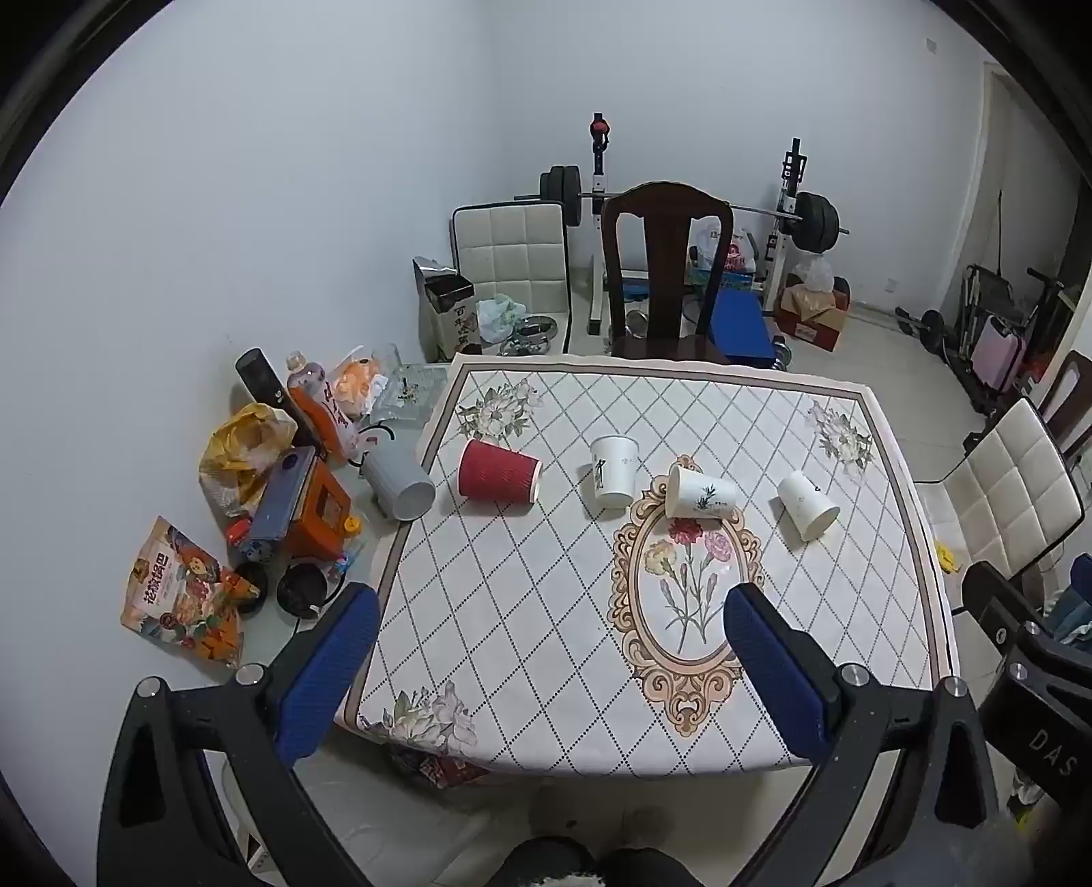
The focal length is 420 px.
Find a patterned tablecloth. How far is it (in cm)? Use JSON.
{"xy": [547, 615], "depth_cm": 51.4}
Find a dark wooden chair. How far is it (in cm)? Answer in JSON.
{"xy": [666, 273], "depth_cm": 122.2}
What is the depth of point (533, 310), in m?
1.496
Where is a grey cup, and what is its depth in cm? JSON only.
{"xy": [400, 486], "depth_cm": 56.7}
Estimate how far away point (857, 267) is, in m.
1.936
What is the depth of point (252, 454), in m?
0.528
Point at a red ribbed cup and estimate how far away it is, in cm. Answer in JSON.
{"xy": [497, 473], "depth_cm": 57.9}
